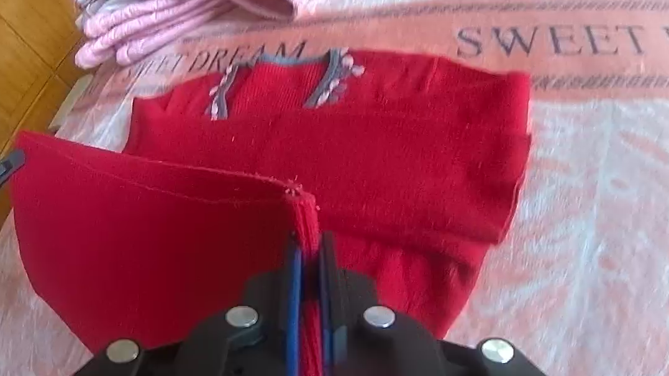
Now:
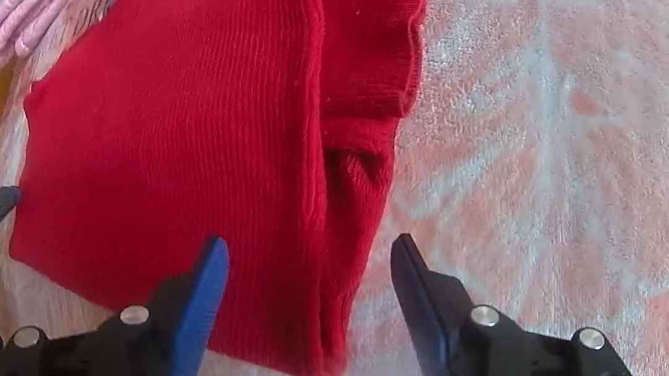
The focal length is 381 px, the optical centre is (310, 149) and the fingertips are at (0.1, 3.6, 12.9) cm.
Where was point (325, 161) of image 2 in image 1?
[435, 263]
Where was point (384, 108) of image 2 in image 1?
[487, 238]
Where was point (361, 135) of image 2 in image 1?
[465, 251]
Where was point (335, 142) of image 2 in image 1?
[447, 251]
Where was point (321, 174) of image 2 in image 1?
[433, 272]
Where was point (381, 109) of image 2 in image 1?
[484, 238]
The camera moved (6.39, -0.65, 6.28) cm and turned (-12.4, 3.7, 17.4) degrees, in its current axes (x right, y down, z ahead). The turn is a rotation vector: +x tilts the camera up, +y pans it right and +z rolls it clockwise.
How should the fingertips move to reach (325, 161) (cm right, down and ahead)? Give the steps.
Match in image 1: (435, 263)
Lens distortion: too large to triangulate
Depth by eye ≈ 15.7 cm
Right of the camera = (x − centre x) × depth / focal length = (325 − 310) × 15.7 / 381 = 0.6 cm
Down from the camera = (y − centre y) × depth / focal length = (161 − 149) × 15.7 / 381 = 0.5 cm
Offset = (right, down, depth) − fingertips = (0.6, 0.5, 15.7) − (0.1, 3.6, 12.9) = (0.5, -3.1, 2.8) cm
Would closing now pinch that exact spot? no
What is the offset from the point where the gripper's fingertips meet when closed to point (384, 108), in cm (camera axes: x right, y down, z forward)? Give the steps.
Match in image 1: (487, 238)
Lens distortion: too large to triangulate
Depth by eye ≈ 14.7 cm
Right of the camera = (x − centre x) × depth / focal length = (384 − 310) × 14.7 / 381 = 2.9 cm
Down from the camera = (y − centre y) × depth / focal length = (108 − 149) × 14.7 / 381 = -1.6 cm
Offset = (right, down, depth) − fingertips = (2.9, -1.6, 14.7) − (0.1, 3.6, 12.9) = (2.8, -5.2, 1.8) cm
Would closing now pinch that exact spot? no
